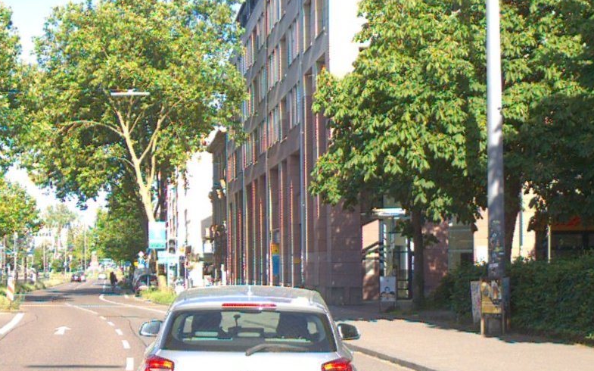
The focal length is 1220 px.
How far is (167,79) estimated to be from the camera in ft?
237

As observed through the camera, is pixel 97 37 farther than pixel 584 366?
Yes

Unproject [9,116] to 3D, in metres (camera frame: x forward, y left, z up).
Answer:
(53.67, 12.67, 2.89)

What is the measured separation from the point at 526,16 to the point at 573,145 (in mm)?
4958

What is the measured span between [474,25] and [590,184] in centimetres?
487

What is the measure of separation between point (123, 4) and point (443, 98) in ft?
158

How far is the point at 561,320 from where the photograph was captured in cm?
2563

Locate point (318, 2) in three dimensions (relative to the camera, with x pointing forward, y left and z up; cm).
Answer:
(5663, -100, 798)

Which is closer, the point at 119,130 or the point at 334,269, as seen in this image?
the point at 334,269

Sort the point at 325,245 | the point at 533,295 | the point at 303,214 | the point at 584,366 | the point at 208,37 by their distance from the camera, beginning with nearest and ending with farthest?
the point at 584,366
the point at 533,295
the point at 325,245
the point at 303,214
the point at 208,37

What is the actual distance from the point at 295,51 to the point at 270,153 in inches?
499

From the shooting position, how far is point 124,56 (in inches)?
2836

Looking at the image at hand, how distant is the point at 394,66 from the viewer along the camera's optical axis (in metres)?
29.5

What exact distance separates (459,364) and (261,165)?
194ft

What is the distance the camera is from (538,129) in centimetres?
2996

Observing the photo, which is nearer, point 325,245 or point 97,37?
point 325,245

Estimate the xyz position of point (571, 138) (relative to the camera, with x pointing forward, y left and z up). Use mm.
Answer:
(30053, -6681, 1085)

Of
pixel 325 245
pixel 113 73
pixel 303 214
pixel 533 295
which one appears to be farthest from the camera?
pixel 113 73

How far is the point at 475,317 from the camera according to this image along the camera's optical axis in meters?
29.9

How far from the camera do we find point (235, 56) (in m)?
78.0

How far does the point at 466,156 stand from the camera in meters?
30.1

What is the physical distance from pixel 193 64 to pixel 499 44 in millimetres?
45629

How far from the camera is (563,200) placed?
29.9 meters
